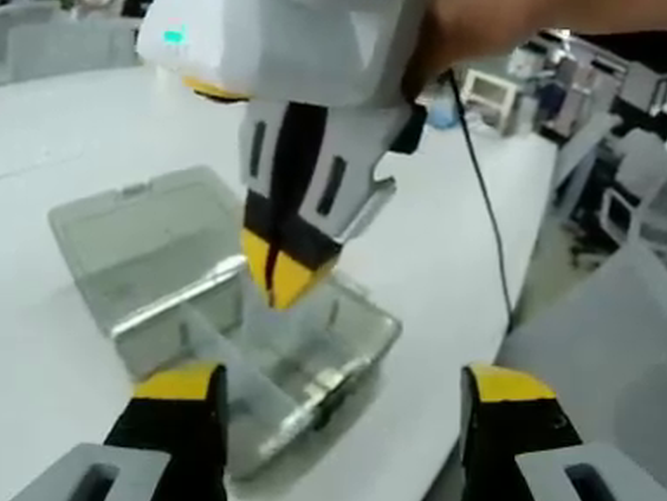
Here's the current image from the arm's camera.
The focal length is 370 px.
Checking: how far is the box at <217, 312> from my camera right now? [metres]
0.264
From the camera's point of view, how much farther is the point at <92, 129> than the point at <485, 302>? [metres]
0.132
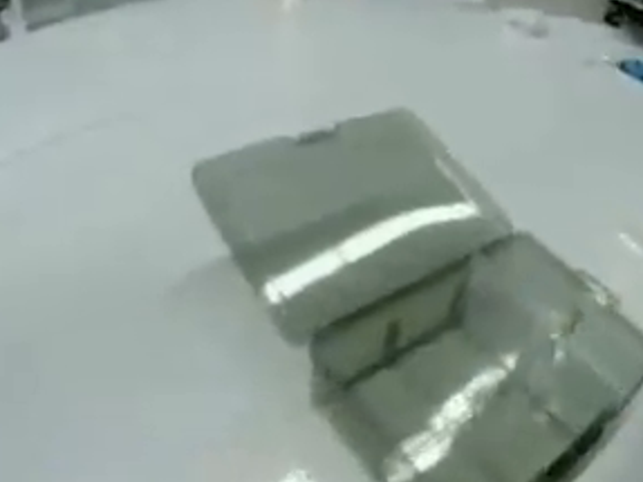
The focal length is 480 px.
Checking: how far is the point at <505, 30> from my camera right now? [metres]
0.909
